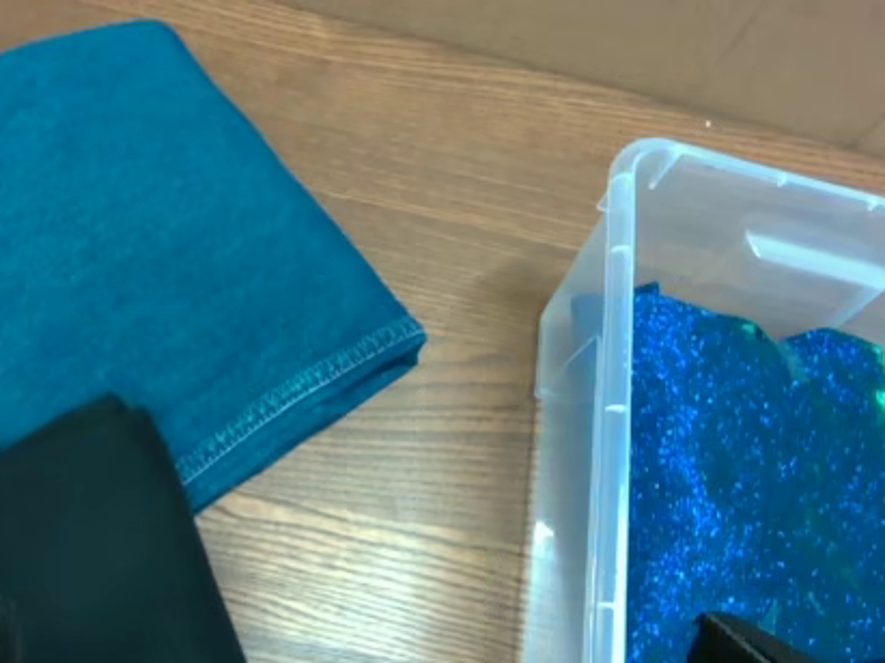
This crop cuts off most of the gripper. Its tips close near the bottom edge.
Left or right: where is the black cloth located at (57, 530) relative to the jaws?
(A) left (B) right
A

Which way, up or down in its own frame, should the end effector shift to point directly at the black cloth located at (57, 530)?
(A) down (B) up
A

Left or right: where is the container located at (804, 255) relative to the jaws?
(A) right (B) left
A

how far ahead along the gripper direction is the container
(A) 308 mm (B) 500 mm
A

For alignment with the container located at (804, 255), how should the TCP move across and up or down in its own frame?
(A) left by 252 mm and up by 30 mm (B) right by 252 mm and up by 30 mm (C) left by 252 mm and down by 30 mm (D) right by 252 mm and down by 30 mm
D

